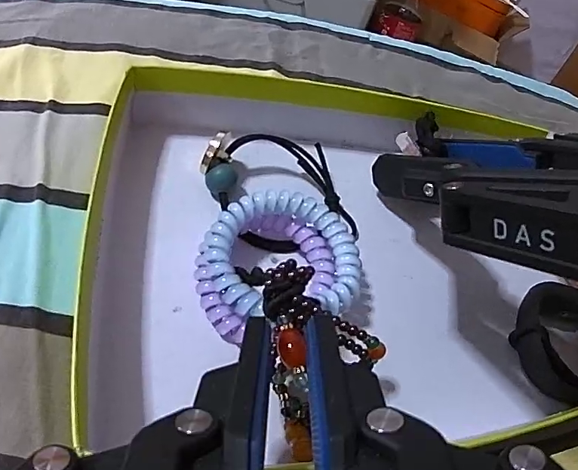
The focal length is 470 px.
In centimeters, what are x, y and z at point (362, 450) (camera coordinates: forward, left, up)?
(7.6, -1.3, -3.9)

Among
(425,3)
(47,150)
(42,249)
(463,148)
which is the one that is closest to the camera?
(42,249)

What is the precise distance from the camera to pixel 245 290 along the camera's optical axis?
14.7 cm

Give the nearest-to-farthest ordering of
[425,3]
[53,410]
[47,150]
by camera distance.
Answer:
[53,410] → [47,150] → [425,3]

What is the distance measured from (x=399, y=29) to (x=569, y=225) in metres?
1.007

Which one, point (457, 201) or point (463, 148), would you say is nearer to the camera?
point (457, 201)

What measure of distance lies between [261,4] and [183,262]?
919mm

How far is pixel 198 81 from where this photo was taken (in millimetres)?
185

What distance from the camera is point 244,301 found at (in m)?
0.146

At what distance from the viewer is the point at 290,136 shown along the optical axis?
214 millimetres

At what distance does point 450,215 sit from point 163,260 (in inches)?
3.93

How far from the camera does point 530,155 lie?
0.178 m

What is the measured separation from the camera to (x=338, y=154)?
218mm

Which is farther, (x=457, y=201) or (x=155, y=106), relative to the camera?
(x=155, y=106)

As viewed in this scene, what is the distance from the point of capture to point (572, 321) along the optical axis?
0.639 ft

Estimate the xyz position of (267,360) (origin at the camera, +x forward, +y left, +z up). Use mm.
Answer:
(103, 5, -29)

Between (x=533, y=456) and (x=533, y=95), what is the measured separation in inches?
13.39

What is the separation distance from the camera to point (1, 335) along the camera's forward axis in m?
0.132

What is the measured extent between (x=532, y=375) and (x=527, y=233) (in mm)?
95

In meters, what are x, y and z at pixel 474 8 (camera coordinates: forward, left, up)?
(0.997, -0.467, 0.561)

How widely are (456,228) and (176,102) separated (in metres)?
0.128

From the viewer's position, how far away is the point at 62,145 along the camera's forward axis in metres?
0.181

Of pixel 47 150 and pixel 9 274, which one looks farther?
pixel 47 150
